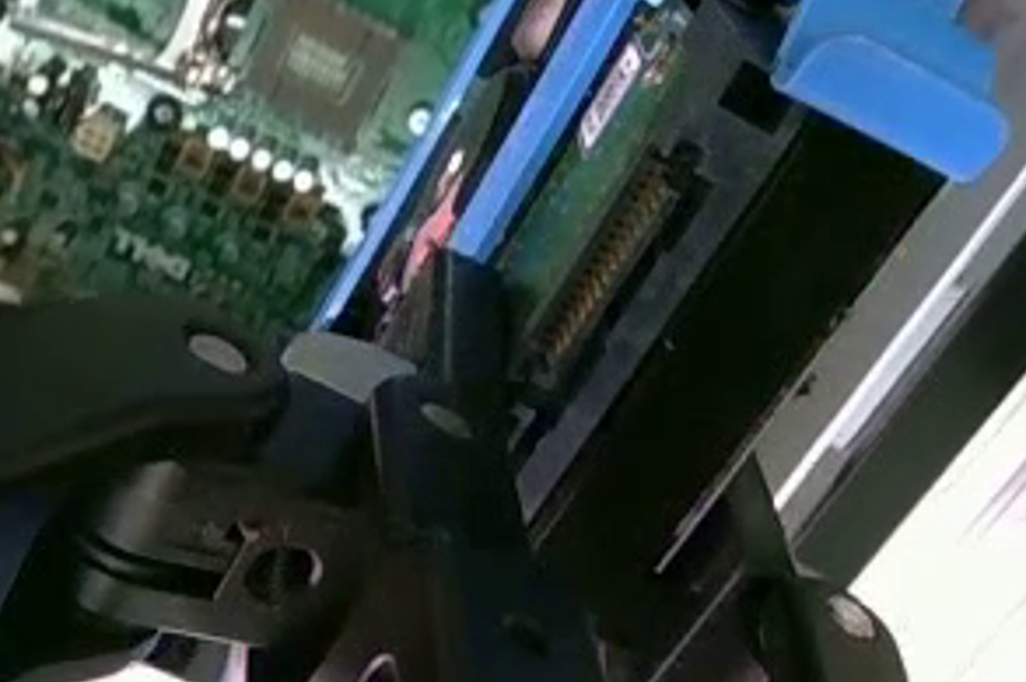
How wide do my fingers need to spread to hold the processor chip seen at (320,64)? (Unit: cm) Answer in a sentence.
A grasp on the processor chip seen at (320,64) requires a jaw opening of about 4.0 centimeters.
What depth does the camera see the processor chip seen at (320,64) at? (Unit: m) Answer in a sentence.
The processor chip seen at (320,64) lies at roughly 0.423 meters from the camera.
